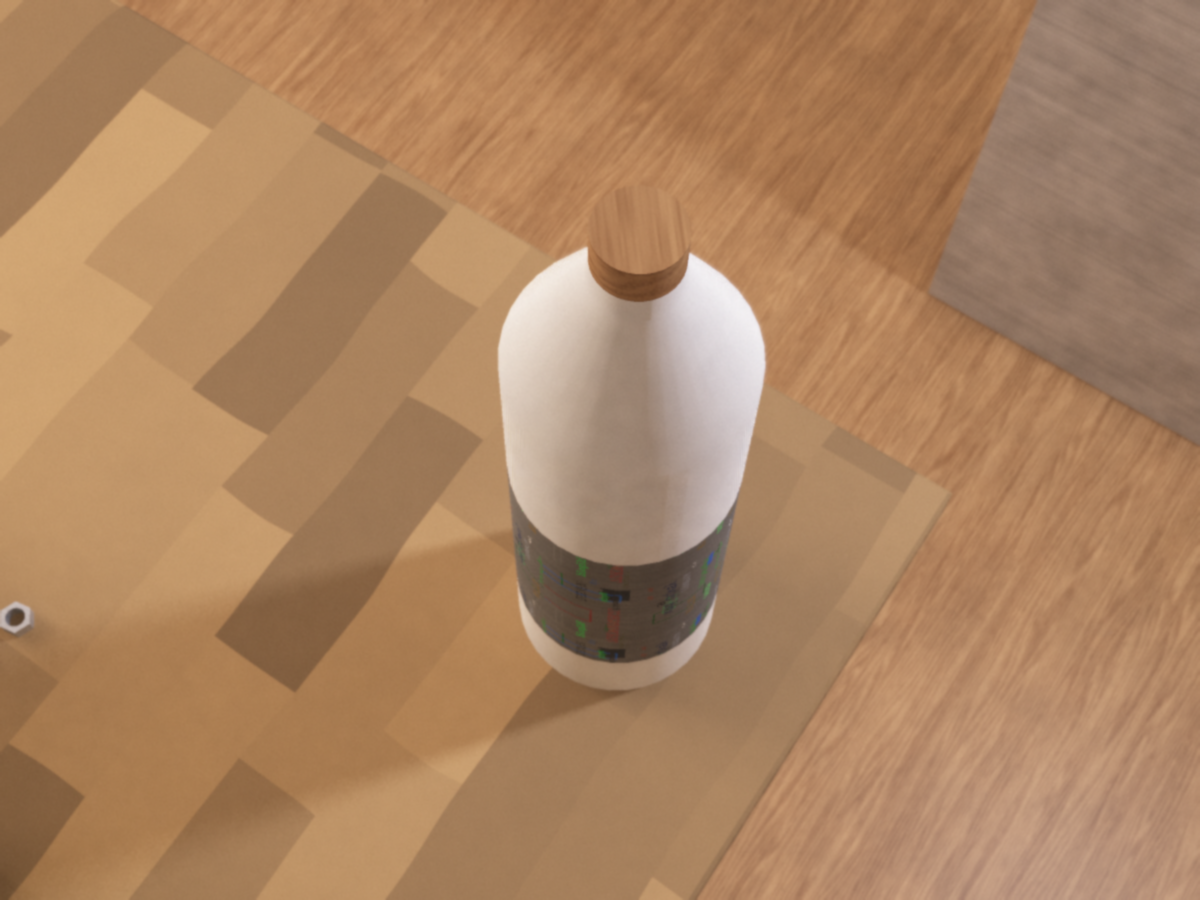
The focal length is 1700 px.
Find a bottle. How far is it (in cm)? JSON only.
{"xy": [626, 442], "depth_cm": 53.3}
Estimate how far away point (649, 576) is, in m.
0.625
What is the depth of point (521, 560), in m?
0.678
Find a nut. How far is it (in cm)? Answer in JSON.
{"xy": [10, 613], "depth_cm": 76.0}
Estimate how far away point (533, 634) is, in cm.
74.5
